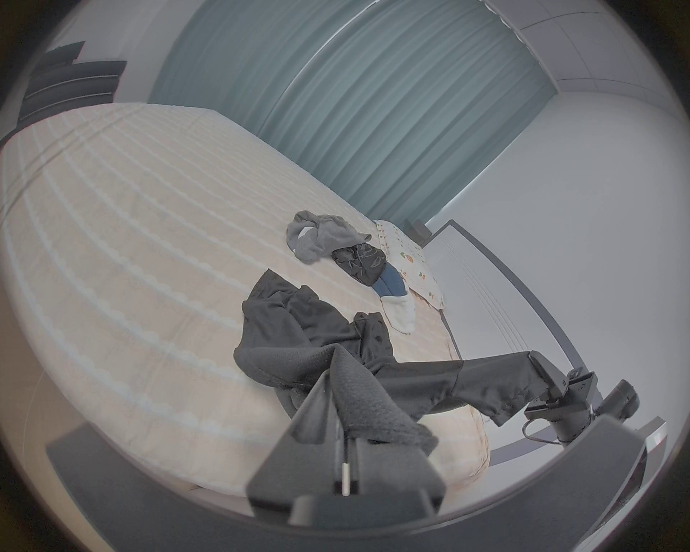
Looking at this photo, what's the depth of point x=251, y=234? Round it. Say it as you would aloud.
forty-two centimetres
What's the distance to point x=317, y=261 from the camera position? Round it. Say it as you would aloud.
fifty-four centimetres
In this picture, how far from the camera is point x=363, y=219? Round it. Say it as you would aloud.
one hundred twenty-six centimetres
What's the straight distance from point x=363, y=219 over to point x=251, y=234? Round it. Say it as you would aloud.
ninety-six centimetres
Which of point x=511, y=219 and point x=214, y=413 is at the greater distance from the camera?
point x=511, y=219
camera to point x=210, y=287 distance pls
Round it. Say it as you would aloud.
twenty-seven centimetres
